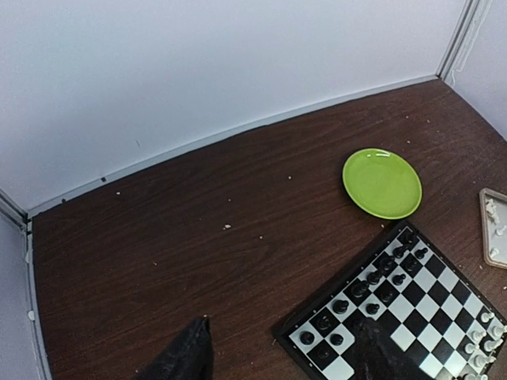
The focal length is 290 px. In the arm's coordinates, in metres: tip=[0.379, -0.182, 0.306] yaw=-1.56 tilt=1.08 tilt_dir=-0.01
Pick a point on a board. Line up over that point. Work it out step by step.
Board: pixel (430, 312)
Spot straight below the gripper: (272, 361)
Gap right in the picture ≈ 0.230 m
Gap up in the picture ≈ 0.053 m
Picture right, in the arm's axes = (cos(yaw), sin(yaw)) = (cos(-1.56), sin(-1.56)) = (0.011, -1.000)
Picture up, in the arm's axes = (-sin(yaw), cos(yaw)) = (1.000, 0.011)
Move = gap right · picture right + gap up · picture up = 0.230 · (0.011, -1.000) + 0.053 · (1.000, 0.011) = (0.056, -0.229) m
Target = tip + move = (0.379, -0.182) + (0.056, -0.229) = (0.435, -0.411) m
Distance to move = √(0.056² + (-0.229)²) = 0.236 m
Lined up to begin with (within 0.02 m)? 0.236 ≥ 0.02, so no
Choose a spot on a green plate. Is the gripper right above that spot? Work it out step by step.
Green plate: pixel (381, 181)
Spot straight below the gripper: (272, 361)
Gap right in the picture ≈ 0.188 m
Gap up in the picture ≈ 0.292 m
Picture right, in the arm's axes = (cos(yaw), sin(yaw)) = (cos(-1.56), sin(-1.56)) = (0.011, -1.000)
Picture up, in the arm's axes = (-sin(yaw), cos(yaw)) = (1.000, 0.011)
Move = gap right · picture right + gap up · picture up = 0.188 · (0.011, -1.000) + 0.292 · (1.000, 0.011) = (0.294, -0.185) m
Target = tip + move = (0.379, -0.182) + (0.294, -0.185) = (0.673, -0.367) m
Distance to move = √(0.294² + (-0.185)²) = 0.347 m
Lined up (within 0.02 m)? 0.347 ≥ 0.02, so no
